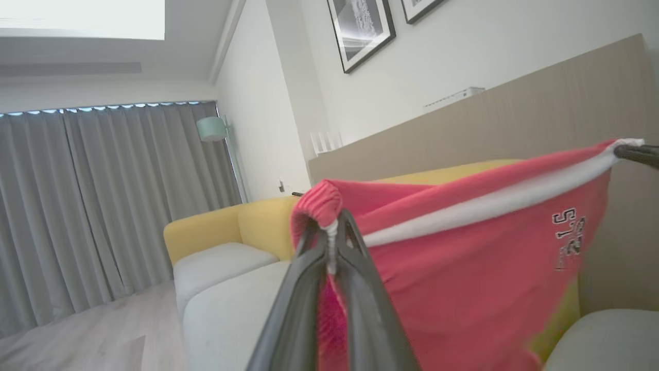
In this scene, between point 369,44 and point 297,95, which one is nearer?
point 369,44

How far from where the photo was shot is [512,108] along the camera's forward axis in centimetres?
71.3

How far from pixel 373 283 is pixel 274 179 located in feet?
7.348

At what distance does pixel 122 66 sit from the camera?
2.499m

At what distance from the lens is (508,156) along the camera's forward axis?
0.747 m

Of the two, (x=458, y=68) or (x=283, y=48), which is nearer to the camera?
(x=458, y=68)

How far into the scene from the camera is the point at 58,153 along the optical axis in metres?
2.366

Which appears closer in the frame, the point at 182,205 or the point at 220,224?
the point at 220,224

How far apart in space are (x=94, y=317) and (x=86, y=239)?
0.808m

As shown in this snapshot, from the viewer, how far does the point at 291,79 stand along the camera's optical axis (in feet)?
5.689

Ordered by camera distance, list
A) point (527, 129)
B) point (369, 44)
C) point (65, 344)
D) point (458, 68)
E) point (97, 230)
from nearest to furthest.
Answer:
point (527, 129)
point (458, 68)
point (369, 44)
point (65, 344)
point (97, 230)

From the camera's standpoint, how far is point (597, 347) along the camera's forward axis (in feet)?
1.297

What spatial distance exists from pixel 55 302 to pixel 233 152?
2298 millimetres

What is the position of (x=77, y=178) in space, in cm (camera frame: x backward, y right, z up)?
(-244.4, -256.5, 18.7)

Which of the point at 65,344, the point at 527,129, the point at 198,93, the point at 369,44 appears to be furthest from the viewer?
the point at 198,93

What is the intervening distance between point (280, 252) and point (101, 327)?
5.373ft

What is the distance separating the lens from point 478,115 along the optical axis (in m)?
0.795

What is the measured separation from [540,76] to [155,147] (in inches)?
133.94

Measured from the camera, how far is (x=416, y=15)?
112.5cm

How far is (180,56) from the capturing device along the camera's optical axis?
2.597 meters

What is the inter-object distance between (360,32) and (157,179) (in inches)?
105.79

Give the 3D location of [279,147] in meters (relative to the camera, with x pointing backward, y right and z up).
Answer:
(-2.022, -0.407, 0.401)

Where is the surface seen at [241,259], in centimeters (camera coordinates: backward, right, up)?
(-157.2, -55.6, -39.5)
